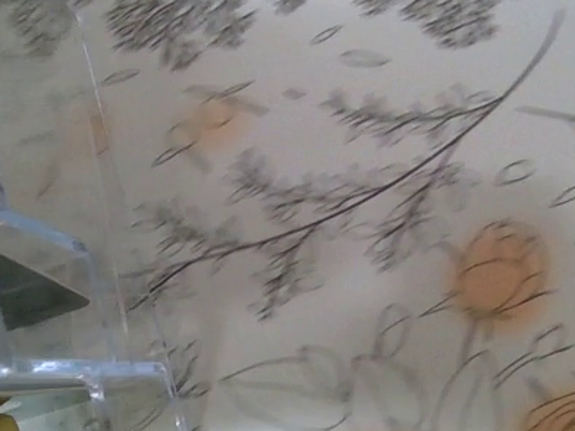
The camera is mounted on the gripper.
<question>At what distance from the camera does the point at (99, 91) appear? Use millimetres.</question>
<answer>Depth: 126mm.</answer>
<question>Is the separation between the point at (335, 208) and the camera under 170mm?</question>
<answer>yes</answer>
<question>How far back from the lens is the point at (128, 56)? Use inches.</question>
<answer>Somewhere near 5.0in.</answer>
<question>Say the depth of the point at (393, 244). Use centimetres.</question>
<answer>It's roughly 11.6cm from the lens.</answer>
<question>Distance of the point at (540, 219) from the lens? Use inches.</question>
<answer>I'd say 4.5in.</answer>
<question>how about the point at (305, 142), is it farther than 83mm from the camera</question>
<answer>yes</answer>
